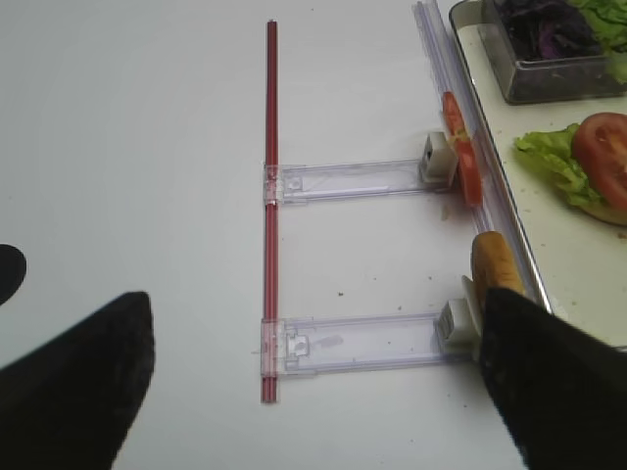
**Question:** What distance is the red strip at [269, 196] from the camera at? Answer in centimetres. Just the number.
**Answer:** 36.5

**Question:** What distance is the spot at [301, 319] from the camera at? Answer in centimetres. Just the number.
**Answer:** 31.8

**Question:** What distance is the spot at [203, 255] from the camera at? Answer in centimetres. Just the number.
**Answer:** 34.3

**Question:** What distance is the spot at [576, 215] from the camera at? Answer in centimetres. Just the number.
**Answer:** 34.7

**Question:** What distance is the spot at [131, 206] from the camera at? Answer in centimetres. Just the number.
**Answer:** 36.7

**Question:** What distance is the spot at [576, 22] from the camera at? Answer in centimetres. Just the number.
**Answer:** 39.4

**Question:** which of the spot at [580, 446] and the spot at [224, 423] does the camera see from farther away
**Answer:** spot at [224, 423]

**Question:** What's the as-the-crow-flies distance from the spot at [576, 22] to the red strip at [269, 196]? Answer in centimetres. Just the number.
**Answer:** 28.7

